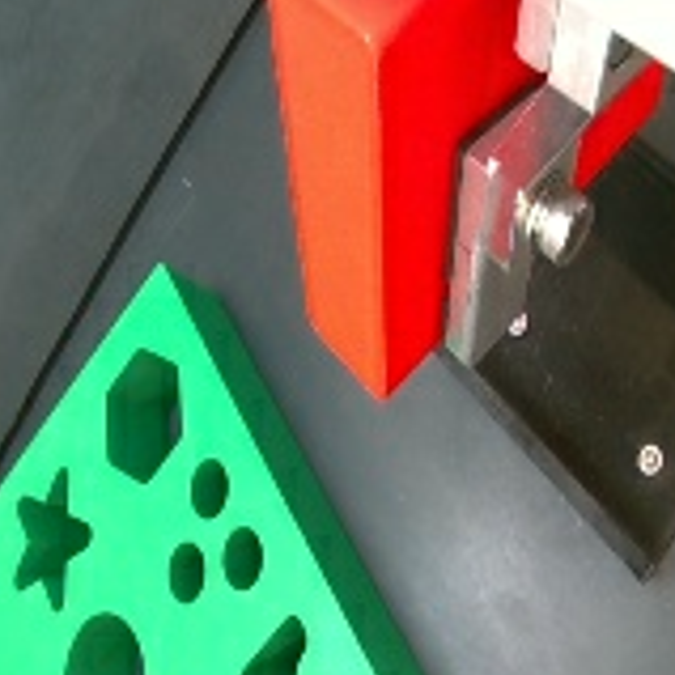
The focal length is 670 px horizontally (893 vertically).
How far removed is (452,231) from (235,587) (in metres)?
0.22

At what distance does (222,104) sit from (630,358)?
26.9 centimetres

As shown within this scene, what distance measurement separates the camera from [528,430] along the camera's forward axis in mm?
252

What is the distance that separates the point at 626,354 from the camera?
0.942ft

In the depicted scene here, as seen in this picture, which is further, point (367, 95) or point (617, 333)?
point (617, 333)

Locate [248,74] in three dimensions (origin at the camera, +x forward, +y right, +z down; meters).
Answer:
(0.420, -0.053, -0.120)

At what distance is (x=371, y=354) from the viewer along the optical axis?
0.441 feet

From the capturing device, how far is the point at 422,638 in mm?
311

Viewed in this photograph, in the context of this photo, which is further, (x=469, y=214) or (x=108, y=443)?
(x=108, y=443)

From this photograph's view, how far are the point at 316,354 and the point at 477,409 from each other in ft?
0.31

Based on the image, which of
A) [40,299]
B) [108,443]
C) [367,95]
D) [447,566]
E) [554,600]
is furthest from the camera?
[40,299]

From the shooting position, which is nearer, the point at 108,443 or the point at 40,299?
the point at 108,443

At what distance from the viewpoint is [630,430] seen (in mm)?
280

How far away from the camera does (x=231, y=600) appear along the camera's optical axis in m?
0.30

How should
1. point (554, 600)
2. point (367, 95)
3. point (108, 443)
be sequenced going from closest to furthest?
point (367, 95) → point (554, 600) → point (108, 443)

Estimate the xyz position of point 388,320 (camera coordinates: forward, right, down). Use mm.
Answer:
(128, 10, -2)

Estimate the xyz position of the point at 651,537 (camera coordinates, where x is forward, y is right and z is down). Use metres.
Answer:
(0.269, 0.133, 0.063)

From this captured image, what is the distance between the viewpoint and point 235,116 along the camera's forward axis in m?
0.42

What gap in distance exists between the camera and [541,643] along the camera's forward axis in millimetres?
287

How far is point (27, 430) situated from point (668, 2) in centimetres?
45.2

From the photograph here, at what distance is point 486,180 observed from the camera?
0.11 meters

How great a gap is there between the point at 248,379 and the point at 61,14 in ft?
0.64

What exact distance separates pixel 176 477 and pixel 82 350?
14.6cm
